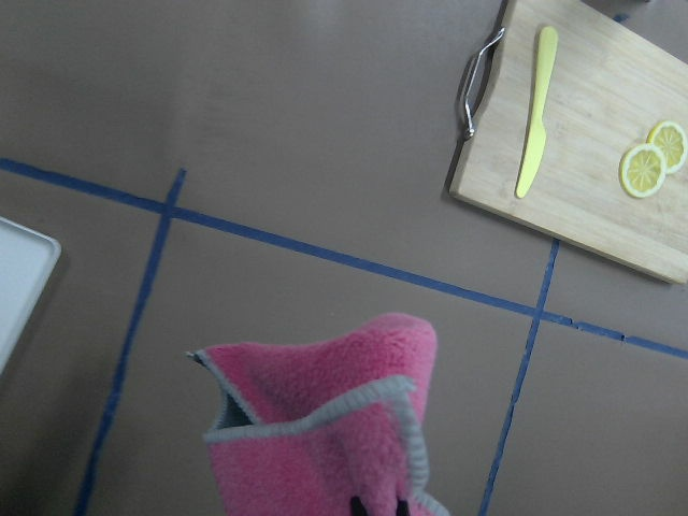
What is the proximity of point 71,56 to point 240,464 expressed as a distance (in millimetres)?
381

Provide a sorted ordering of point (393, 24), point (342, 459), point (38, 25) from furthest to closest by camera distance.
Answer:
point (393, 24), point (38, 25), point (342, 459)

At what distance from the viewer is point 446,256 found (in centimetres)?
51.5

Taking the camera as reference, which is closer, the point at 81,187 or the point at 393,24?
the point at 81,187

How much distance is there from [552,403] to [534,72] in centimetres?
36.2

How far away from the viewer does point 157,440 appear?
44.3 cm

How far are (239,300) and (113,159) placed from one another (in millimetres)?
160

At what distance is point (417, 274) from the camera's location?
507mm

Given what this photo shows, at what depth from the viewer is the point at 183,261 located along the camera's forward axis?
44.0cm

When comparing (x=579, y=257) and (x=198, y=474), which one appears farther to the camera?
(x=579, y=257)

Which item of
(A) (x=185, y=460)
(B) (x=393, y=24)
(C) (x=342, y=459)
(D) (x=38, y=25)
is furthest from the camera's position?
(B) (x=393, y=24)

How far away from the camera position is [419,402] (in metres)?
0.144

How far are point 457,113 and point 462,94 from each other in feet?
0.067

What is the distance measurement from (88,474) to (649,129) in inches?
26.29

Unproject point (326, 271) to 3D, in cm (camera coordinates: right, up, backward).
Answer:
(-1.8, -1.0, -47.8)

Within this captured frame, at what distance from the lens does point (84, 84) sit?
1.335 ft

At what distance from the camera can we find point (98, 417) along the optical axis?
427 millimetres

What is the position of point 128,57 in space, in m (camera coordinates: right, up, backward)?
(-0.180, 0.169, -0.415)

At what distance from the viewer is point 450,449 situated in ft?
1.746

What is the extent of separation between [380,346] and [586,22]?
52.5cm

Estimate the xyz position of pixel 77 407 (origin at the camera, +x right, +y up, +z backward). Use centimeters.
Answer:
(-22.5, -12.4, -42.2)

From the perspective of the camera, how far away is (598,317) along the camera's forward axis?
1.899 feet

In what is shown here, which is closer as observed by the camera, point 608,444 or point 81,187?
point 81,187
